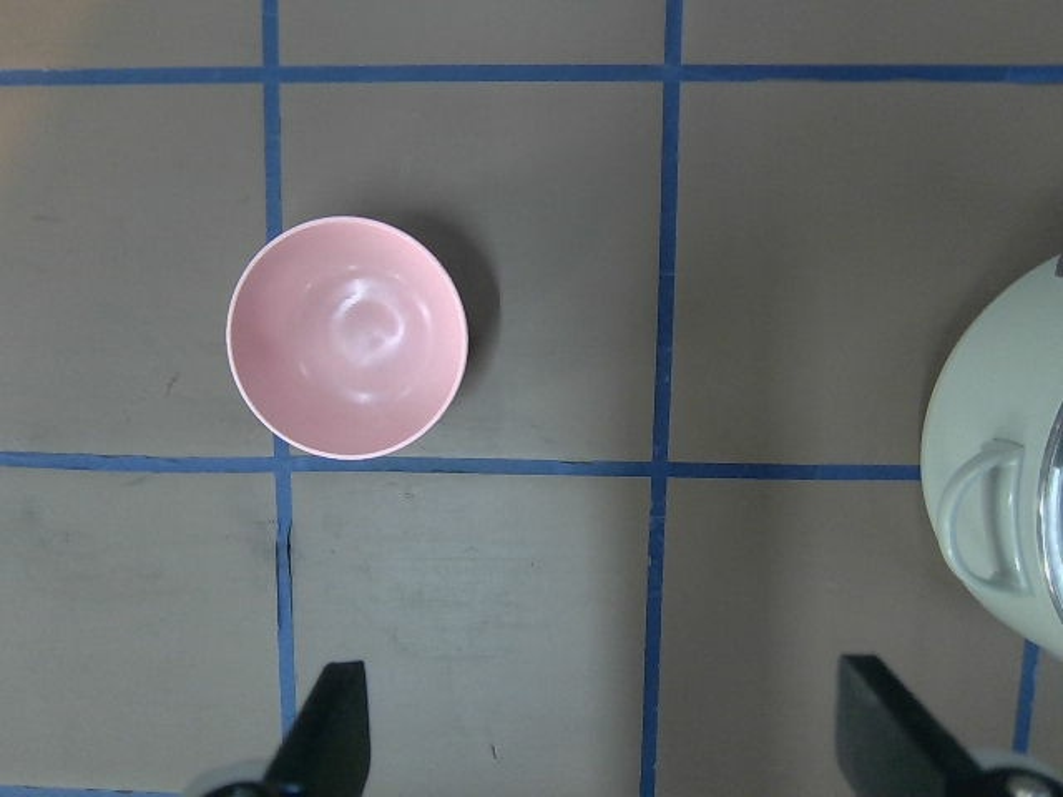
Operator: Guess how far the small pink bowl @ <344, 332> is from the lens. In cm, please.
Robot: I'd say 47.2 centimeters.
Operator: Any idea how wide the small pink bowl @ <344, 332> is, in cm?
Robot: Looks like 13.4 centimeters.
